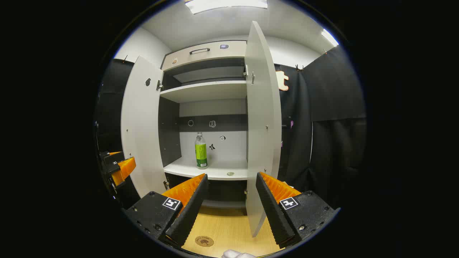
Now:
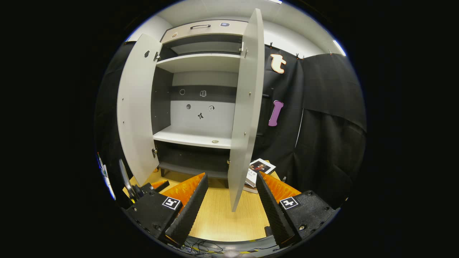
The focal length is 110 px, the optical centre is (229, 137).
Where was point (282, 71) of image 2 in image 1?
[287, 87]
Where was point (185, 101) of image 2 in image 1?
[195, 133]
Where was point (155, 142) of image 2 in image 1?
[166, 174]
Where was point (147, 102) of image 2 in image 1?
[155, 134]
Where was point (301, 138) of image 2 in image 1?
[314, 154]
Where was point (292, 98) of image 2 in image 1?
[300, 114]
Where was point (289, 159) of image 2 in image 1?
[305, 175]
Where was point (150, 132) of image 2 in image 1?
[160, 164]
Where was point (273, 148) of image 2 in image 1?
[289, 169]
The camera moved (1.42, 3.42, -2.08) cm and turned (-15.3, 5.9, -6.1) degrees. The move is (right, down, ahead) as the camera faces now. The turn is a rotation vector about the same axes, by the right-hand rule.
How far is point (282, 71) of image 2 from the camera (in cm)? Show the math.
Match in image 1: (287, 87)
Lens distortion: too large to triangulate
Depth ≈ 78.3 cm
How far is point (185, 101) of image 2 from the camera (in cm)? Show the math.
Match in image 1: (195, 133)
Lens distortion: too large to triangulate
Depth ≈ 68.6 cm
